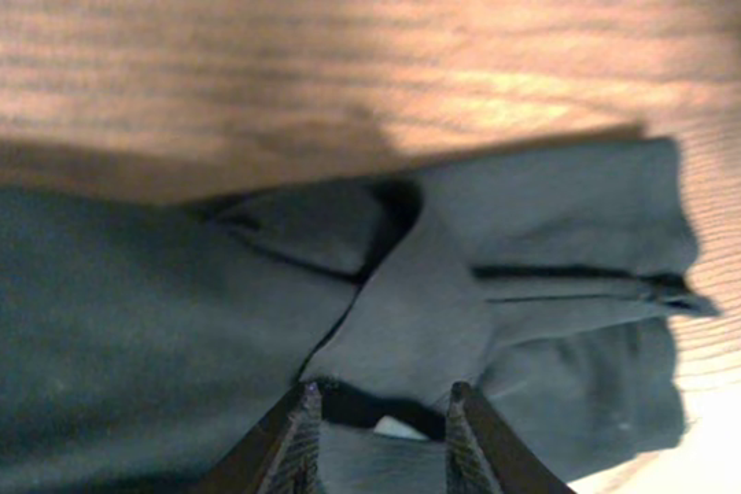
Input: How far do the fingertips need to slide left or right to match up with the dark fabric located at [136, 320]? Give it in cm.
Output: It comes to 10.1 cm to the left.
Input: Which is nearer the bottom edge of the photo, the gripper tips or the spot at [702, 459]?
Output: The spot at [702, 459] is nearer the bottom of the photo than the gripper tips.
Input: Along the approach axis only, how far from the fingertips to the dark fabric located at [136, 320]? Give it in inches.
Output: Looks like 3.3 in.
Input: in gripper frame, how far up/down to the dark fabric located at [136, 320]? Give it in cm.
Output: You'd move 3.8 cm down.
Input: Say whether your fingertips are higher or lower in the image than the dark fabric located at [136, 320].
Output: In the image, the fingertips appear lower than the dark fabric located at [136, 320].
